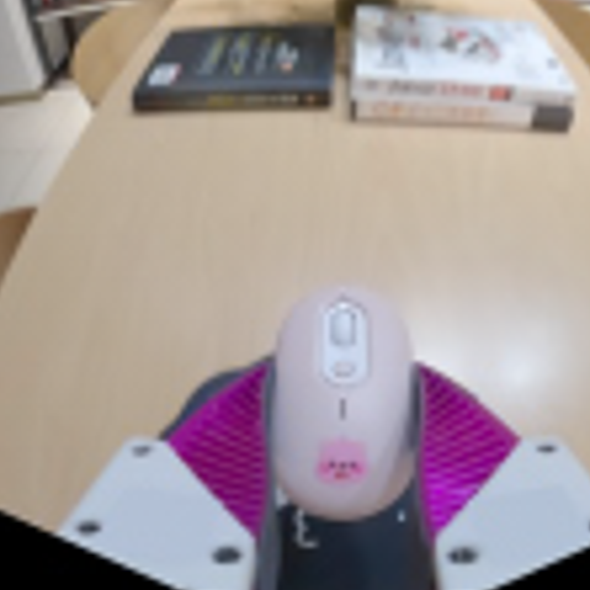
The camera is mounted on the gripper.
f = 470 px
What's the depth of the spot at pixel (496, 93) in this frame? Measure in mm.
442 mm.
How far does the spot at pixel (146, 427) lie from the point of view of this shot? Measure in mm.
318 mm.
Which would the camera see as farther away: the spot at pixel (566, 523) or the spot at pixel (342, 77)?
The spot at pixel (342, 77).
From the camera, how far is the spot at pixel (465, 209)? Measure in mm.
409 mm.
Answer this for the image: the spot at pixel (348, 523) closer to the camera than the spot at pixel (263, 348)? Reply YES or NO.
YES.
